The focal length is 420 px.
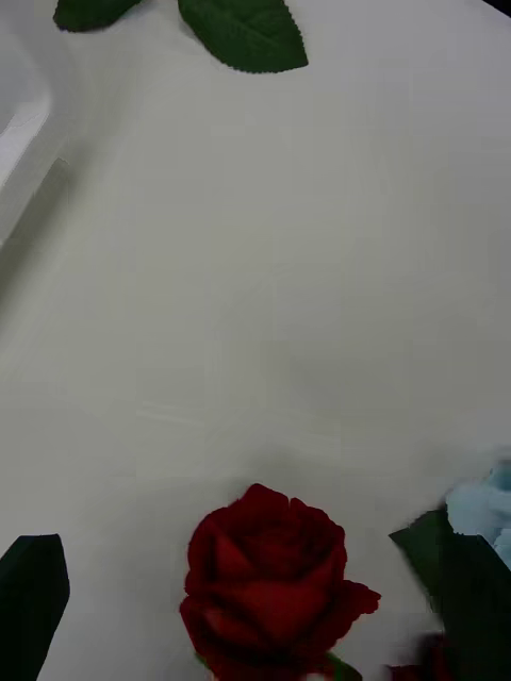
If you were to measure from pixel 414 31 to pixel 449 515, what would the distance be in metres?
0.28

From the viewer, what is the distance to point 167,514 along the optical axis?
0.22m

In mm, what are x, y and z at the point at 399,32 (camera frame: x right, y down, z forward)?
(87, -185, 247)

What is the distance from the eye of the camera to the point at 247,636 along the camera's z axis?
6.85 inches

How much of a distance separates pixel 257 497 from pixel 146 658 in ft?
0.34

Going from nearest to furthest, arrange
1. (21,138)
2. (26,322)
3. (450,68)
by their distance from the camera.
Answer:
1. (21,138)
2. (26,322)
3. (450,68)

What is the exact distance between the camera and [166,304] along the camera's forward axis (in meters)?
0.22

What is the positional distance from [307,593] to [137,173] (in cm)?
22.1

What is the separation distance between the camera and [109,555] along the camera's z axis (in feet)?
0.71

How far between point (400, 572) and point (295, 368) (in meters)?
0.13

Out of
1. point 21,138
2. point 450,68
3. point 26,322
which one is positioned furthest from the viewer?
point 450,68

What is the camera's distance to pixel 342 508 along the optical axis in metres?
0.23

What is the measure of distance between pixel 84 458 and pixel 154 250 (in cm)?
11.5

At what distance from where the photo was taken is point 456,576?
91 mm

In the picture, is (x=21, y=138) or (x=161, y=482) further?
(x=161, y=482)

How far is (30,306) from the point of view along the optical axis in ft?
0.70

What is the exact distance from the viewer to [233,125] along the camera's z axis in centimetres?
23.2

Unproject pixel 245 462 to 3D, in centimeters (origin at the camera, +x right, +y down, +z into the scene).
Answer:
(-0.4, 6.6, 22.6)

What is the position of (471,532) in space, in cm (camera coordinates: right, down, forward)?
(11.3, 10.0, 21.5)

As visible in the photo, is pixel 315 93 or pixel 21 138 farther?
pixel 315 93

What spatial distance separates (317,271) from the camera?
0.23 meters

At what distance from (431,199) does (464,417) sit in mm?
130
